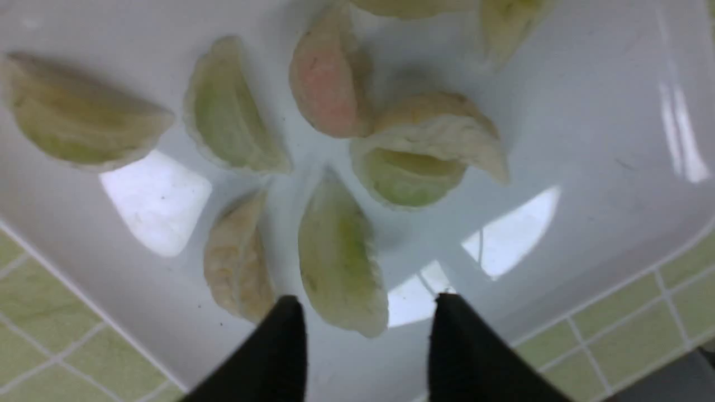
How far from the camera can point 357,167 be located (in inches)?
7.30

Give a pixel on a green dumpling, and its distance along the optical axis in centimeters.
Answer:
(340, 256), 17.7 centimeters

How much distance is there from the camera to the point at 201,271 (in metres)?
0.20

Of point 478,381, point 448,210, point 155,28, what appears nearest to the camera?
point 478,381

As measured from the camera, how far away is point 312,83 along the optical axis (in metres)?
0.16

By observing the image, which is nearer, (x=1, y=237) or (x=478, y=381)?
(x=478, y=381)

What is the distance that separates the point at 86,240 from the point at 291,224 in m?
0.07

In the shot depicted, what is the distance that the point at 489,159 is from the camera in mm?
174

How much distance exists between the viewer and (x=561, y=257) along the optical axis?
22.6 centimetres

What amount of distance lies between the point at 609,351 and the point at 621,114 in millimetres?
130

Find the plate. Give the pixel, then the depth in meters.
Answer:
[586, 111], 0.198 meters

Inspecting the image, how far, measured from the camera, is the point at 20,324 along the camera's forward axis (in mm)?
198

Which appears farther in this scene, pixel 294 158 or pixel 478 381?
pixel 294 158

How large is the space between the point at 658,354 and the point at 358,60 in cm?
22.8

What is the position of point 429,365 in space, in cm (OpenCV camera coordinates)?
(1.6, 3.7, 11.9)

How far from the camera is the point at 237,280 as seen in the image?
0.597ft

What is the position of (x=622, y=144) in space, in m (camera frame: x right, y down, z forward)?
(0.107, -0.026, 0.207)

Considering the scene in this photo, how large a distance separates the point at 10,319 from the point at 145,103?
0.345 feet

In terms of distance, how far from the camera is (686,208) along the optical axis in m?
0.23
